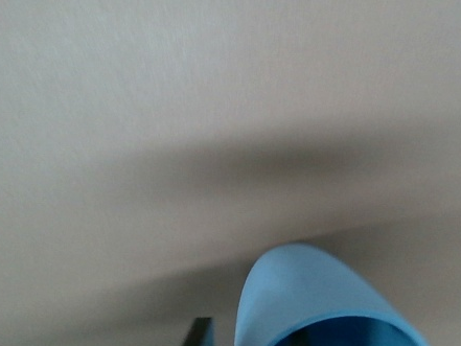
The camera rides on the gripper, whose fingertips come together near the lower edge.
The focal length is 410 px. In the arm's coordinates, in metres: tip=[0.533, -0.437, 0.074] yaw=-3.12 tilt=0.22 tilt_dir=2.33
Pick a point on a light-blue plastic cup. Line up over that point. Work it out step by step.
Light-blue plastic cup: pixel (299, 287)
Where the gripper would land: (248, 341)
Error right in the image ≈ 0.025 m
Error up in the image ≈ 0.010 m
Image right, in the arm's axes = (cos(yaw), sin(yaw)) = (cos(-3.12), sin(-3.12)) = (-1.000, -0.022)
Image up, in the arm's axes = (-sin(yaw), cos(yaw)) = (0.022, -1.000)
Move = error right × image right + error up × image up = 0.025 × (-1.000, -0.022) + 0.010 × (0.022, -1.000) = (-0.025, -0.011) m
New position = tip + move = (0.533, -0.437) + (-0.025, -0.011) = (0.508, -0.448) m
Length of the move = √((-0.025)² + (-0.011)²) = 0.027 m
Lined up before the move (within 0.02 m)? 0.027 ≥ 0.02, so no
